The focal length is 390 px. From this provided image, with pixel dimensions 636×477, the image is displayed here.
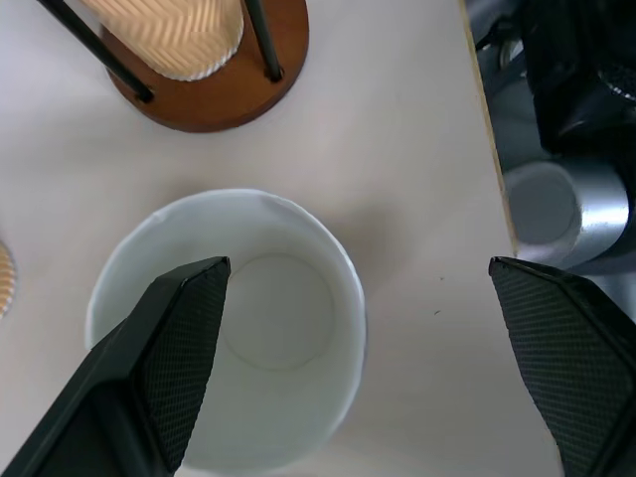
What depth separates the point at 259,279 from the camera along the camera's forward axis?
7.12 inches

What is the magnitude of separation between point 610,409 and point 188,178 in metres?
0.189

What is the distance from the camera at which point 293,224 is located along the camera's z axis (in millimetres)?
122

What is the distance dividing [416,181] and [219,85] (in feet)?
0.362

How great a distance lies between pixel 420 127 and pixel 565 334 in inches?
5.75

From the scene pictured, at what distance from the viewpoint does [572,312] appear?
70 millimetres

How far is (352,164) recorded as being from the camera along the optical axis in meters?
0.197

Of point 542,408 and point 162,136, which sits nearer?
point 542,408

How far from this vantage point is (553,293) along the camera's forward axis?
3.01 inches

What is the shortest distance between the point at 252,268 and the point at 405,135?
10.1cm

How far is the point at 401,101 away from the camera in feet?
0.653

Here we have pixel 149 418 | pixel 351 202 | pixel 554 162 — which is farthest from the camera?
pixel 554 162

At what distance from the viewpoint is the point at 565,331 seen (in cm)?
7.2

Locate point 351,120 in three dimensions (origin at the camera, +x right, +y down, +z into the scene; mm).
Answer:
(17, -61, 199)

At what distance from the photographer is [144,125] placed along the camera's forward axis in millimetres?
205

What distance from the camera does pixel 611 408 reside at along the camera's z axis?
0.062 meters

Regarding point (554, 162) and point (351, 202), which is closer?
point (351, 202)

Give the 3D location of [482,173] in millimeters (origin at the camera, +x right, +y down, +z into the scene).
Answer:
(82, -33, 195)

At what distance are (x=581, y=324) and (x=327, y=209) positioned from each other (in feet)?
0.449

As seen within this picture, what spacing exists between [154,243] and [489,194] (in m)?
0.156

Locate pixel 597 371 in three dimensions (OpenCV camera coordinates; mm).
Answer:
(46, 22, 64)

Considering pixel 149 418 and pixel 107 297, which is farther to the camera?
pixel 107 297

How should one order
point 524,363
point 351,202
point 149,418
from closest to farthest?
point 149,418 < point 524,363 < point 351,202
